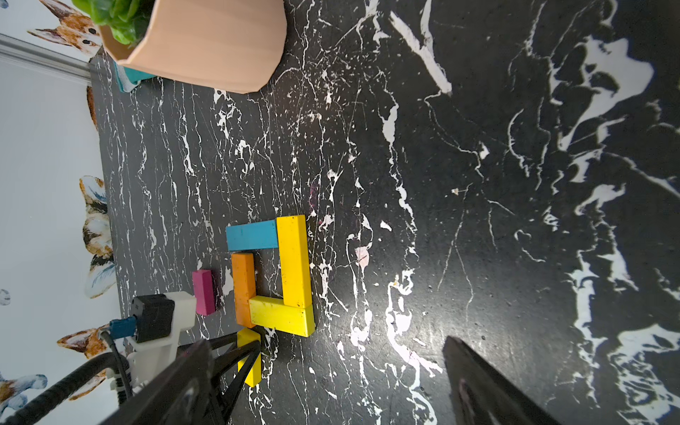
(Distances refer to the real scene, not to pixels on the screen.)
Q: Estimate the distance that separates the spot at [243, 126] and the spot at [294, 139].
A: 3.5 inches.
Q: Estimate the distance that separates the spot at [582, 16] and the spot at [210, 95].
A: 14.6 inches.
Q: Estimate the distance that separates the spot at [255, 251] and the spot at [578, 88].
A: 12.3 inches.
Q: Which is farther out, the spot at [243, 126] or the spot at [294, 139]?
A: The spot at [243, 126].
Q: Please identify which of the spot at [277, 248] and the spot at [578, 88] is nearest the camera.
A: The spot at [578, 88].
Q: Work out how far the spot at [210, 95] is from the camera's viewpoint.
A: 13.0 inches.
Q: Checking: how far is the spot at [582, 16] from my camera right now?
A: 5.3 inches.
